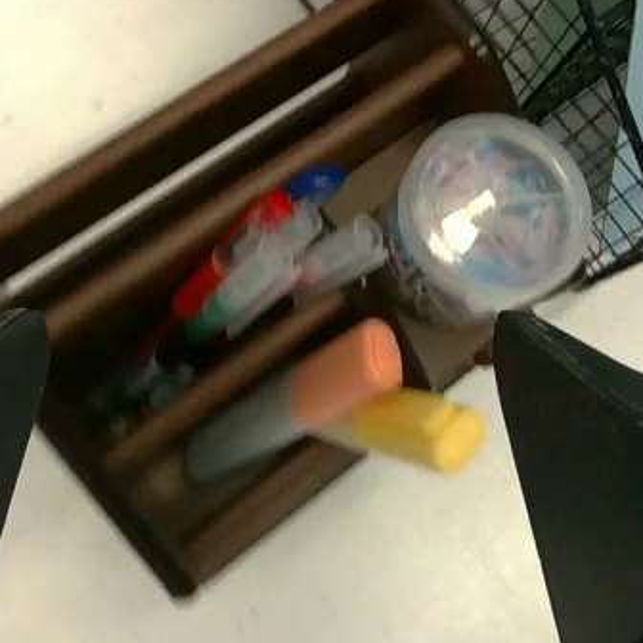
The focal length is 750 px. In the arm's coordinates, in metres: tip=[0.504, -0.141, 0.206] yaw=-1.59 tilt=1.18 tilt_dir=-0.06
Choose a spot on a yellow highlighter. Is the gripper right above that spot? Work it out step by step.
Yellow highlighter: pixel (423, 431)
Where the gripper would land: (246, 380)
Offset right in the picture ≈ 0.052 m
Offset up in the picture ≈ -0.017 m
Picture right, in the arm's axes = (cos(yaw), sin(yaw)) = (cos(-1.59), sin(-1.59)) = (-0.019, -1.000)
Picture up, in the arm's axes = (-sin(yaw), cos(yaw)) = (1.000, -0.019)
Move = offset right * picture right + offset up * picture up = 0.052 * (-0.019, -1.000) + (-0.017) * (1.000, -0.019) = (-0.018, -0.052) m
New position = tip + move = (0.504, -0.141) + (-0.018, -0.052) = (0.486, -0.193) m
Distance to move = sqrt((-0.018)^2 + (-0.052)^2) = 0.055 m
Lined up (within 0.02 m)? 0.055 >= 0.02, so no
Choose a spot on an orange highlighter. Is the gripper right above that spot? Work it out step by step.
Orange highlighter: pixel (339, 374)
Where the gripper would land: (246, 380)
Offset right in the picture ≈ 0.029 m
Offset up in the picture ≈ 0.002 m
Picture right, in the arm's axes = (cos(yaw), sin(yaw)) = (cos(-1.59), sin(-1.59)) = (-0.019, -1.000)
Picture up, in the arm's axes = (-sin(yaw), cos(yaw)) = (1.000, -0.019)
Move = offset right * picture right + offset up * picture up = 0.029 * (-0.019, -1.000) + 0.002 * (1.000, -0.019) = (0.001, -0.029) m
New position = tip + move = (0.504, -0.141) + (0.001, -0.029) = (0.505, -0.170) m
Distance to move = sqrt(0.001^2 + (-0.029)^2) = 0.029 m
Lined up (within 0.02 m)? 0.029 >= 0.02, so no
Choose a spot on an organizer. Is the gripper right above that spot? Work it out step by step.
Organizer: pixel (198, 119)
Where the gripper would land: (246, 380)
Offset right in the picture ≈ -0.018 m
Offset up in the picture ≈ 0.078 m
Picture right, in the arm's axes = (cos(yaw), sin(yaw)) = (cos(-1.59), sin(-1.59)) = (-0.019, -1.000)
Picture up, in the arm's axes = (-sin(yaw), cos(yaw)) = (1.000, -0.019)
Move = offset right * picture right + offset up * picture up = -0.018 * (-0.019, -1.000) + 0.078 * (1.000, -0.019) = (0.078, 0.017) m
New position = tip + move = (0.504, -0.141) + (0.078, 0.017) = (0.582, -0.124) m
Distance to move = sqrt(0.078^2 + 0.017^2) = 0.080 m
Lined up (within 0.02 m)? 0.080 >= 0.02, so no
